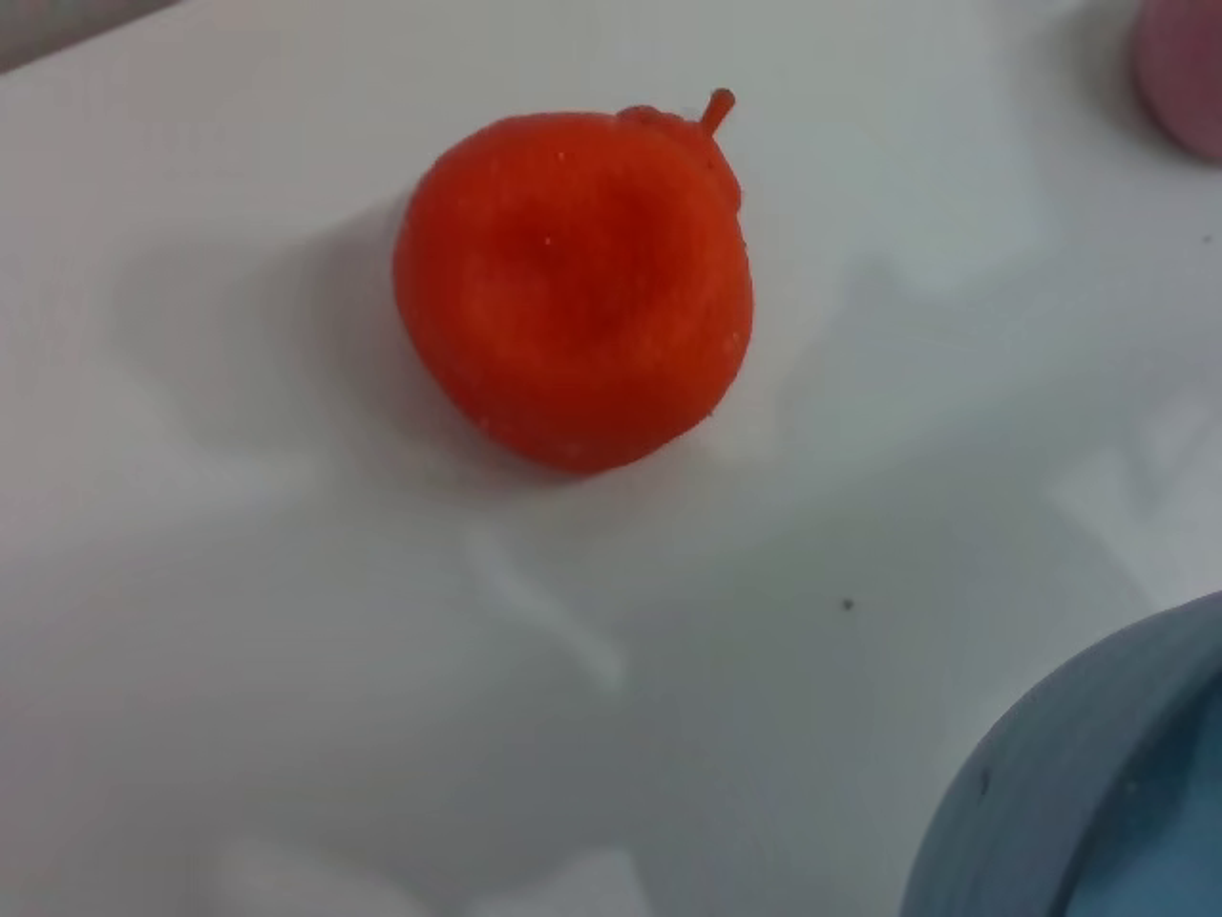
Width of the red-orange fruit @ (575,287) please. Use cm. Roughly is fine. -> About 8 centimeters across.
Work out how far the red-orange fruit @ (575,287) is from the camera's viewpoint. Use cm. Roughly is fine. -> I'd say 25 centimeters.
